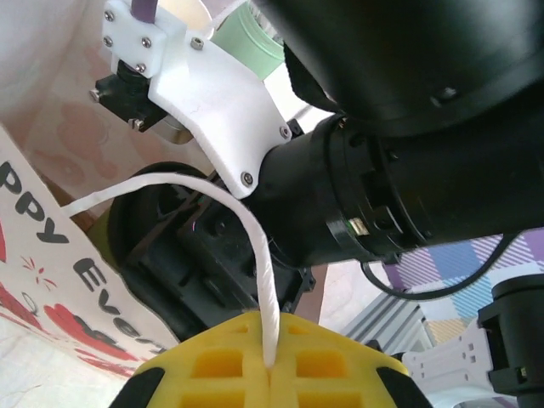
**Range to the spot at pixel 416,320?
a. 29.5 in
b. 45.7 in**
a. 29.5 in

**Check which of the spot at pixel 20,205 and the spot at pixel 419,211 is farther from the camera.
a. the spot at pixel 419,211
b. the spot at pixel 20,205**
b. the spot at pixel 20,205

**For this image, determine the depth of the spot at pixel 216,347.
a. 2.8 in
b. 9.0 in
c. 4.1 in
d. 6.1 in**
a. 2.8 in

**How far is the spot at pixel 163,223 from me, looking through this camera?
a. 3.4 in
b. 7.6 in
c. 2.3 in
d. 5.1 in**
d. 5.1 in

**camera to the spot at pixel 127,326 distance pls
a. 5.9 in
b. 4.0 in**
a. 5.9 in

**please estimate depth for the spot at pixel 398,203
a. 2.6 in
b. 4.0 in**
b. 4.0 in

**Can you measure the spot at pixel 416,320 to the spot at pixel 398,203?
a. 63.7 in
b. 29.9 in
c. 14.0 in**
b. 29.9 in

